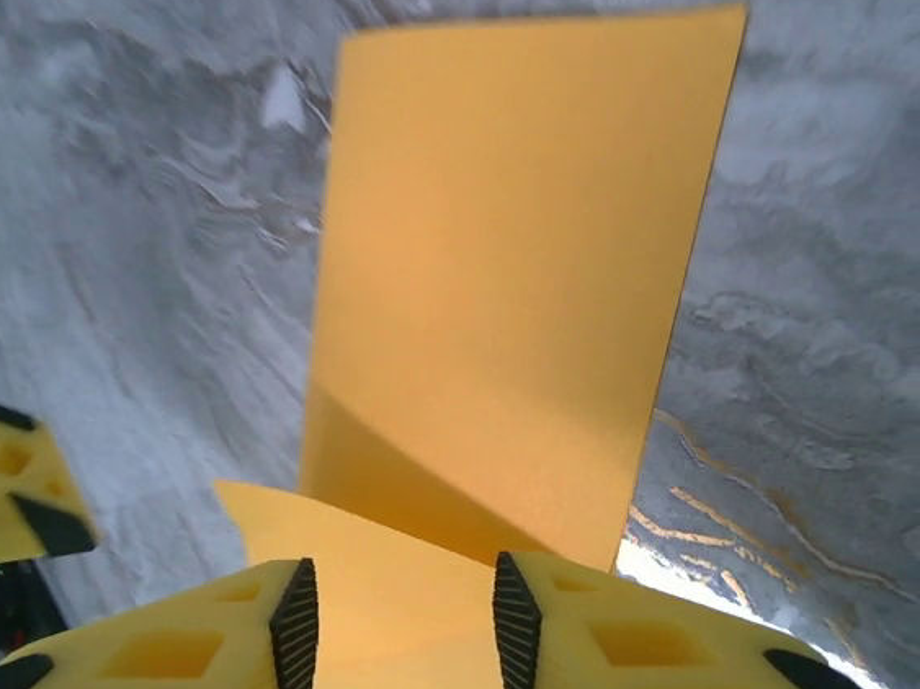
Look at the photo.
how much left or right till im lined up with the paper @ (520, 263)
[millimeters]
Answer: Right by 23 mm
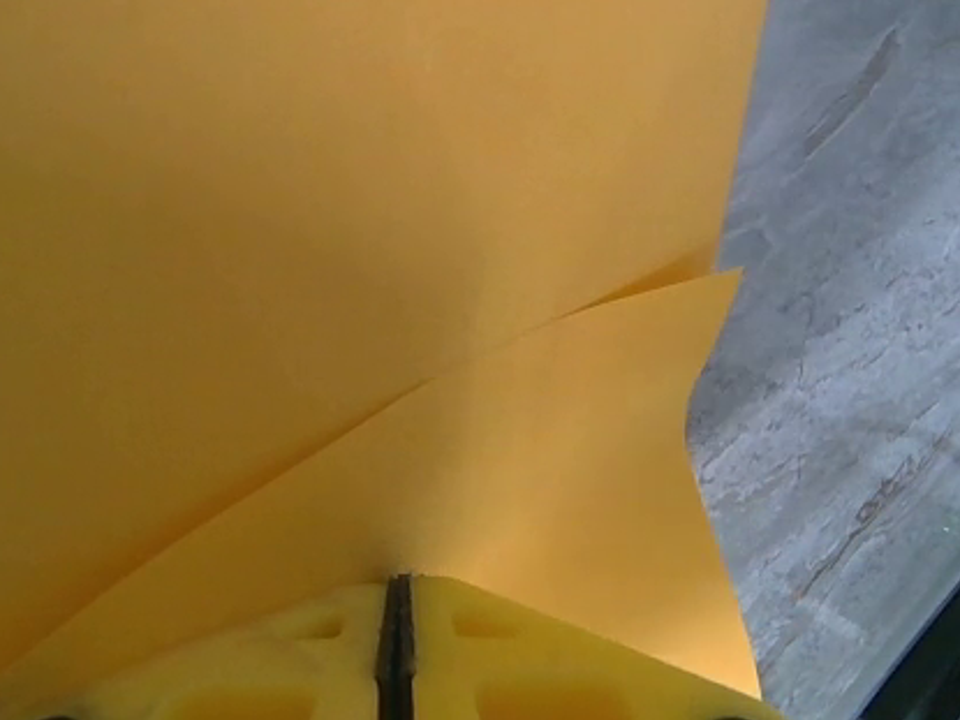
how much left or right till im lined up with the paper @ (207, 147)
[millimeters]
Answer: Left by 13 mm
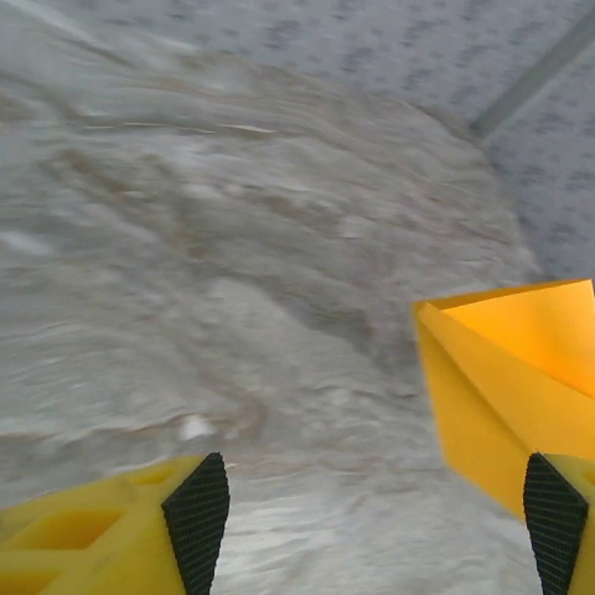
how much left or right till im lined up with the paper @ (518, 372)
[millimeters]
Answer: Right by 65 mm
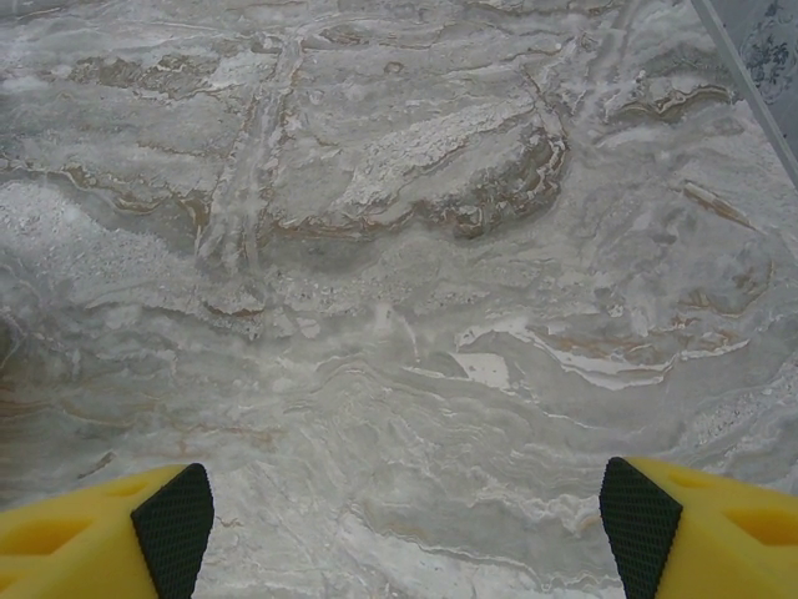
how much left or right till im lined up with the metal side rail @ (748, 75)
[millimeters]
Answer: Right by 250 mm
